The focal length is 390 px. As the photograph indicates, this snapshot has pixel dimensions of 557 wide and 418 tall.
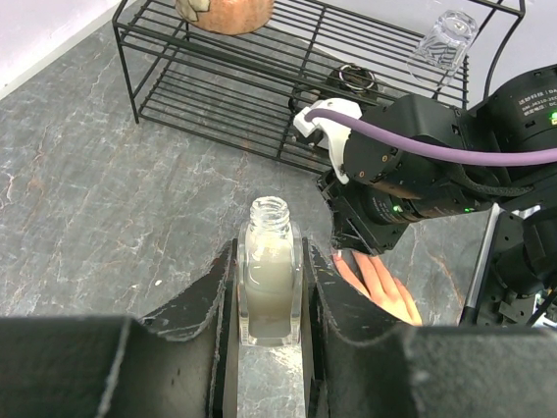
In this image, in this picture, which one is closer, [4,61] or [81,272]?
[81,272]

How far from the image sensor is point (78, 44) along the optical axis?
0.62 m

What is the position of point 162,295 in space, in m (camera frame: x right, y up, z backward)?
(-0.137, -0.103, -0.456)

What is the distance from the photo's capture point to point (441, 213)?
0.31 metres

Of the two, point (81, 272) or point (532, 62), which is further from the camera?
point (532, 62)

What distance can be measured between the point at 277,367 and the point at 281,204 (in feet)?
1.19

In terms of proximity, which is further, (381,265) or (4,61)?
(4,61)

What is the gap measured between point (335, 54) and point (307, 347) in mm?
669

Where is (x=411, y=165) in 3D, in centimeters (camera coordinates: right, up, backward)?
(9.0, 3.0, -26.0)

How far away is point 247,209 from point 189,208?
0.08 meters

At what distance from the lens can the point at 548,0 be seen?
527mm

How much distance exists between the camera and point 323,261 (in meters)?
0.14

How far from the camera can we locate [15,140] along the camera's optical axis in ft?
1.70

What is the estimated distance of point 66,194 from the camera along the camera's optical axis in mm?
494

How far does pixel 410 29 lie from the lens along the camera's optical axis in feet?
2.13

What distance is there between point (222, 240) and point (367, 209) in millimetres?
210

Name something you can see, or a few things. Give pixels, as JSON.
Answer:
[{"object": "open glass polish bottle", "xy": [270, 280]}]

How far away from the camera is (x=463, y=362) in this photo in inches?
1.56
